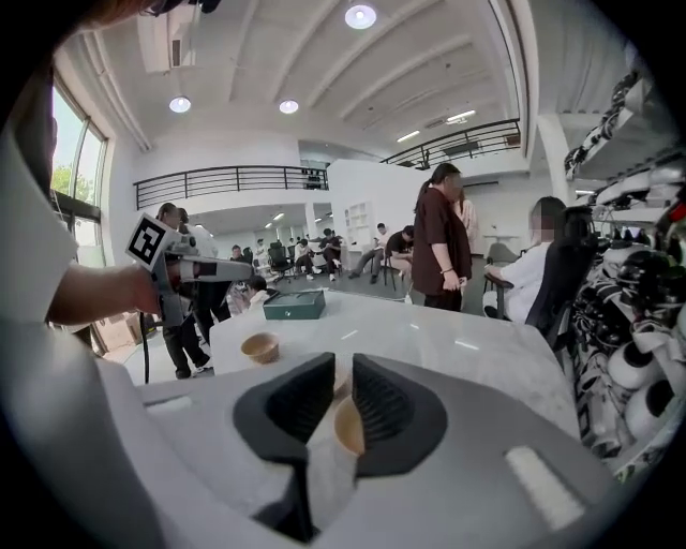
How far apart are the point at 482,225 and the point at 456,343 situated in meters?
5.786

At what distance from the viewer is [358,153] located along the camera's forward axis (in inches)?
268.90

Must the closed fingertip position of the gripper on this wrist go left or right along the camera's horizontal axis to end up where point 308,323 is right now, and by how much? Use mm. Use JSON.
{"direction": "left", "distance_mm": 130}

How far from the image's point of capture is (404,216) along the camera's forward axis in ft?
12.066

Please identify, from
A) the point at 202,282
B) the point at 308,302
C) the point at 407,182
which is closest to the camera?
the point at 202,282

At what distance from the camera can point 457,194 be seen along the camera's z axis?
98.2 centimetres

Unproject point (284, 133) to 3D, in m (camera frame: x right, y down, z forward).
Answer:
(-2.184, -5.266, 4.798)

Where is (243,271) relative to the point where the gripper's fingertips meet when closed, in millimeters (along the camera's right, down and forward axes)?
(-141, -54, 115)

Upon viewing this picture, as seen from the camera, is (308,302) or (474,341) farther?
(308,302)

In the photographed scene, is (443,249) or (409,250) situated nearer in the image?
(443,249)

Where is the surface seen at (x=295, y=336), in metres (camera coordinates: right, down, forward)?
(-0.166, 0.224, 0.536)

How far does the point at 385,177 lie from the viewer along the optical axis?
12.513ft

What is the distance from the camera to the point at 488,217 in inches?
152.22

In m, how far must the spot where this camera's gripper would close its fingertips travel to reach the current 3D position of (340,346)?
0.394

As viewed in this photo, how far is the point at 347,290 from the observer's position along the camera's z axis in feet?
11.115

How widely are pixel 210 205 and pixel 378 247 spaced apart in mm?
5100

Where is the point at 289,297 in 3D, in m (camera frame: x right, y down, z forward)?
(-0.245, 0.117, 0.731)

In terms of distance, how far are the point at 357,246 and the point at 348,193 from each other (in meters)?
1.822

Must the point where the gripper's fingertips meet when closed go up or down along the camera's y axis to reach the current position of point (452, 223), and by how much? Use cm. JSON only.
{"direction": "up", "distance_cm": 38.4}

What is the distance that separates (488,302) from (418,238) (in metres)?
0.811

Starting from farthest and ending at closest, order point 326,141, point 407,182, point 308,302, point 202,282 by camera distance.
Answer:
point 326,141, point 407,182, point 308,302, point 202,282

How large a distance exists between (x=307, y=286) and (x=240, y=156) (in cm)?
493.1

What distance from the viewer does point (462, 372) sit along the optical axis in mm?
293

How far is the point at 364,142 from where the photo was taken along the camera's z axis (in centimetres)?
658.7

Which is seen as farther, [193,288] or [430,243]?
[430,243]

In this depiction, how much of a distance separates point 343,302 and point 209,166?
6165 millimetres

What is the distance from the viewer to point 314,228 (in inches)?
233.10
